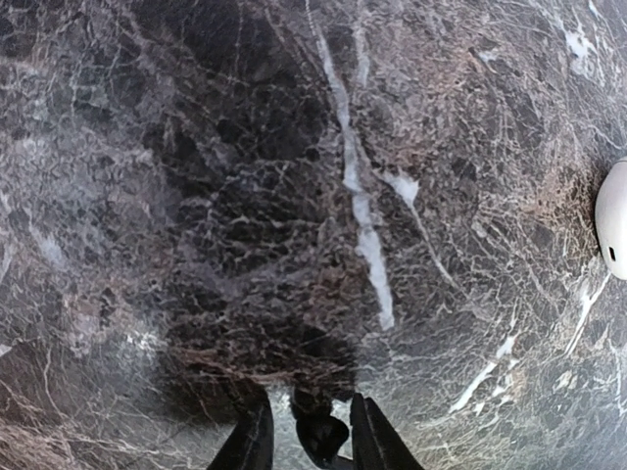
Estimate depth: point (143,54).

2.7 inches

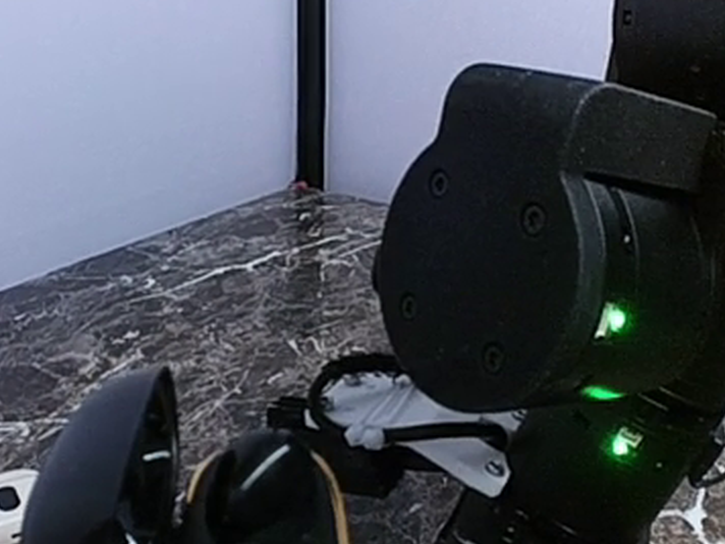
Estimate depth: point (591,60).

30.7 inches

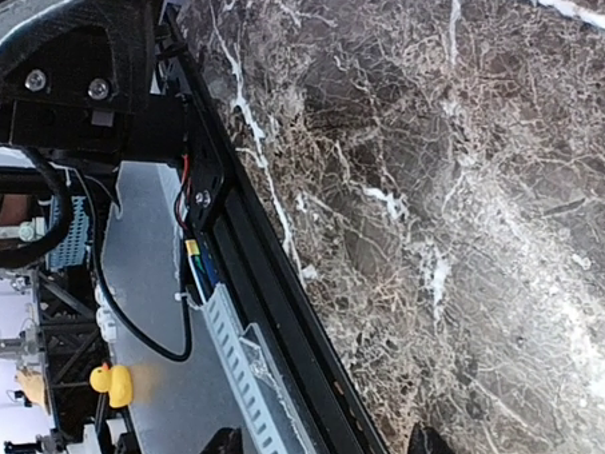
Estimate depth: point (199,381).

15.6 inches

